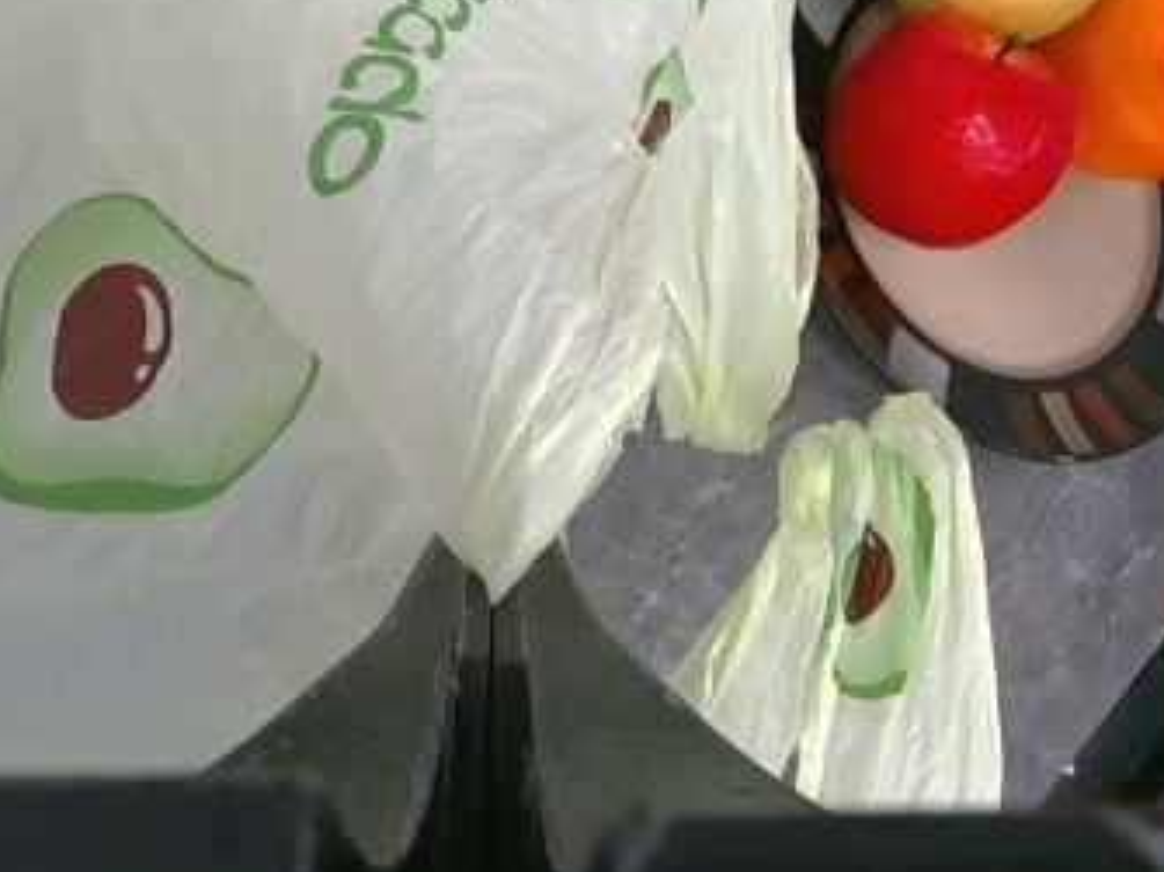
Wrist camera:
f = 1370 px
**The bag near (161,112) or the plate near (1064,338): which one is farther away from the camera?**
the plate

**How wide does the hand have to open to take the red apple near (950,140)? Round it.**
about 3 in

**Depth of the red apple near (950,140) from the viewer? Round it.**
about 17 in

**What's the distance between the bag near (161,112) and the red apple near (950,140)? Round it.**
about 12 in

